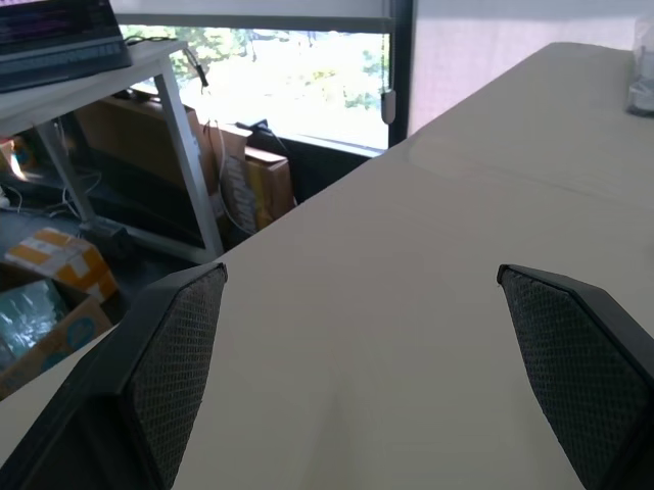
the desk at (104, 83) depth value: 31.6 in
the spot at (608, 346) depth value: 2.6 in
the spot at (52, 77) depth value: 31.6 in
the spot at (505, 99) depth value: 16.7 in
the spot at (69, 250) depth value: 43.0 in
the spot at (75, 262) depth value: 42.7 in
